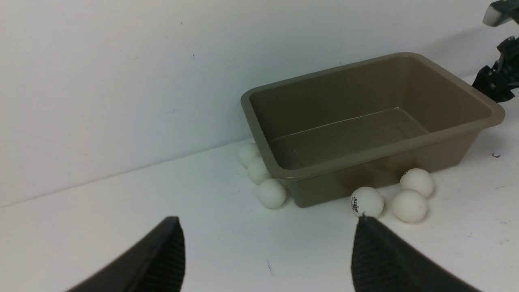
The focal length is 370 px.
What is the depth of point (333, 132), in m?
0.643
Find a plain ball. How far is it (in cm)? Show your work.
Position in the image: (410, 204)
Edges: (409, 189), (409, 222)
Apparent span = 222 - 189 = 33 px
True span ≈ 4.1 cm
Depth = focal length · true span / apparent span = 370 · 4.1 / 33 = 46.0 cm
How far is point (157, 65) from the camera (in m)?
0.541
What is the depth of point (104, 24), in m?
0.488
